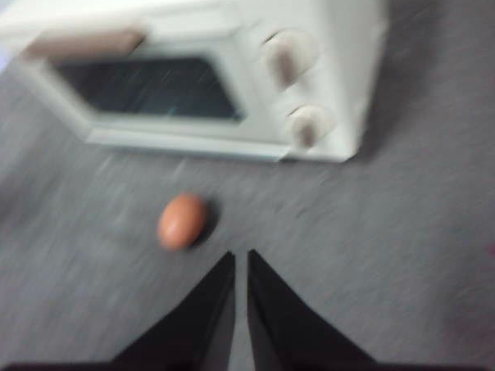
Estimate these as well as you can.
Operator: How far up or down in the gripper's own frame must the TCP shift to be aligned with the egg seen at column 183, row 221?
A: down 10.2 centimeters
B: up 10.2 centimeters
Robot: A
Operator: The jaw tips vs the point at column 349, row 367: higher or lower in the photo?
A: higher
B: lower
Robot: A
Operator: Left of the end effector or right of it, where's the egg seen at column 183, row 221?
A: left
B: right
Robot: A
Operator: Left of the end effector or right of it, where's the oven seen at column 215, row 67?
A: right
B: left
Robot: B
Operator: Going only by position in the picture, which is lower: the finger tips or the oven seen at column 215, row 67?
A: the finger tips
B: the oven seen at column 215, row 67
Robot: A
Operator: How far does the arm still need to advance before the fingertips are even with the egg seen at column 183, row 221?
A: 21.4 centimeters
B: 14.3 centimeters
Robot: A
